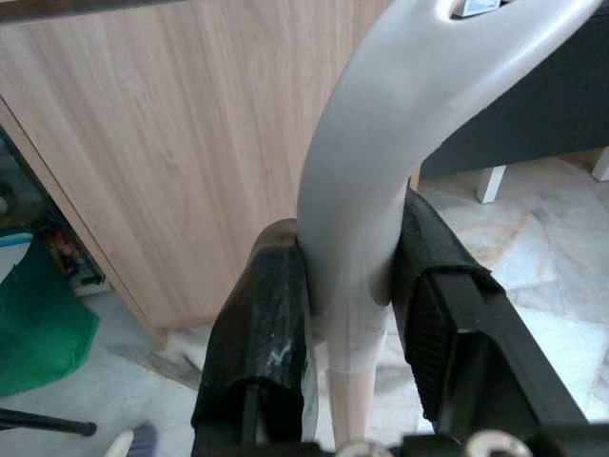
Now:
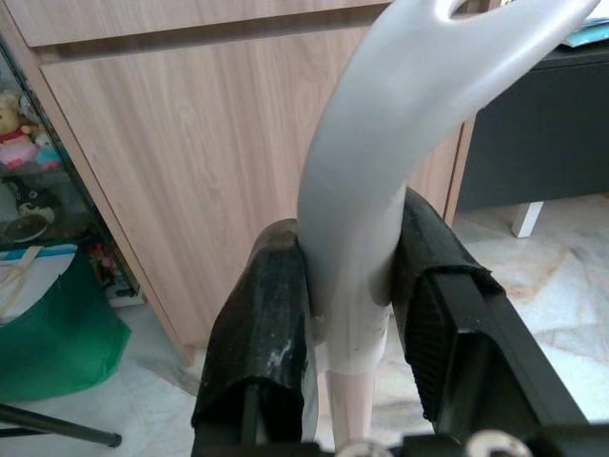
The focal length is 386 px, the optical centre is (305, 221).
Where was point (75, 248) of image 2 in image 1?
[30, 236]
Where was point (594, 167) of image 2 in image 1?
[551, 128]
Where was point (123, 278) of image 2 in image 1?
[87, 266]
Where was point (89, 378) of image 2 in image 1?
[58, 369]
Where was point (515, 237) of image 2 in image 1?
[480, 203]
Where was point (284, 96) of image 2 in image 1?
[237, 61]
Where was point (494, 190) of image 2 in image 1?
[457, 156]
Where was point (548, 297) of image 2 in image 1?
[512, 258]
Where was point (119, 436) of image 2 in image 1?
[93, 425]
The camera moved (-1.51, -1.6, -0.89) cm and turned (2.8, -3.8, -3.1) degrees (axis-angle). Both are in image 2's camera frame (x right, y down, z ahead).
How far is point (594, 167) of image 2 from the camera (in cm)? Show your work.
Match in image 1: (551, 128)
Lens distortion: small
Without the rotation = (551, 128) rotated by (-2.8, 3.8, 3.1) degrees = (590, 158)
Parallax in y = 158 - 167 = -9 px, too small to triangulate
Depth by eye ~ 85.2 cm
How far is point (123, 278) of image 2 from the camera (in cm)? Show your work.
Match in image 1: (87, 266)
Lens distortion: small
Without the rotation = (87, 266) rotated by (-2.8, 3.8, 3.1) degrees = (116, 272)
Parallax in x = 116 - 123 = -7 px, too small to triangulate
Depth by eye ~ 96.3 cm
